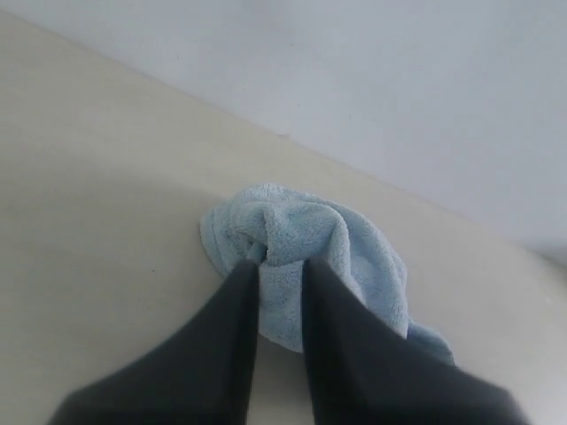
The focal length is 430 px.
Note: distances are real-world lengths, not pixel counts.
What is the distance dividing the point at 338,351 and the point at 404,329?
34.0 centimetres

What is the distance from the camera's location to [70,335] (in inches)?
11.56

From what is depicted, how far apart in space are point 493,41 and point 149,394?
30.88 inches

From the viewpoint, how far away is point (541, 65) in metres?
0.74

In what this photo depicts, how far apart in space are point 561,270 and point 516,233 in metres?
0.20

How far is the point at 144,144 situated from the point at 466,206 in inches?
28.34

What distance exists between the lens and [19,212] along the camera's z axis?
0.34 metres

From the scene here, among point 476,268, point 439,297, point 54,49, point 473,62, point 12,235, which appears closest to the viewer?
point 12,235

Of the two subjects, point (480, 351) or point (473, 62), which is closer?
point (480, 351)

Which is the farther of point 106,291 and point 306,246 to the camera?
point 306,246

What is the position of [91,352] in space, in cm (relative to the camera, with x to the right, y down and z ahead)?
(-12.7, 10.7, 29.4)

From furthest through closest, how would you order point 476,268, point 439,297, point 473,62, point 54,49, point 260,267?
point 476,268, point 473,62, point 439,297, point 54,49, point 260,267

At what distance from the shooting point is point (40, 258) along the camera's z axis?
1.058 feet

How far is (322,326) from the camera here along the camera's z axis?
0.09 metres

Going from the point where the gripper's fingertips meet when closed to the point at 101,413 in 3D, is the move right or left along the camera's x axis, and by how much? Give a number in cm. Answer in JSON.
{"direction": "left", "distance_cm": 2.2}

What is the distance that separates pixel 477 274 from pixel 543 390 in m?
0.22

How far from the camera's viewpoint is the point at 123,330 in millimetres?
319

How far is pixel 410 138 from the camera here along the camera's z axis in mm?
817

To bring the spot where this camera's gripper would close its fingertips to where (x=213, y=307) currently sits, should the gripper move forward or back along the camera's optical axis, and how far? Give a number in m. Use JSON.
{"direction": "back", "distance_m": 0.031}

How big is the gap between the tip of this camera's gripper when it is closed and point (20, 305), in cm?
24.3

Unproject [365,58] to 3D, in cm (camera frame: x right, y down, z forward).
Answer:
(13.4, -21.4, 69.9)

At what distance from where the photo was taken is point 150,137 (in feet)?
1.75

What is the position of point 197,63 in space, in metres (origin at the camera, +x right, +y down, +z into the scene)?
(-0.128, -0.196, 0.662)

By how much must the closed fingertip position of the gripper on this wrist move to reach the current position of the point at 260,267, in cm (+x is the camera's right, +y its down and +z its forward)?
(-2.0, 3.3, 25.7)

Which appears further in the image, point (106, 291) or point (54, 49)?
point (54, 49)

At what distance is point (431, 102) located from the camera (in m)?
0.77

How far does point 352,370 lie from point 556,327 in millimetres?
915
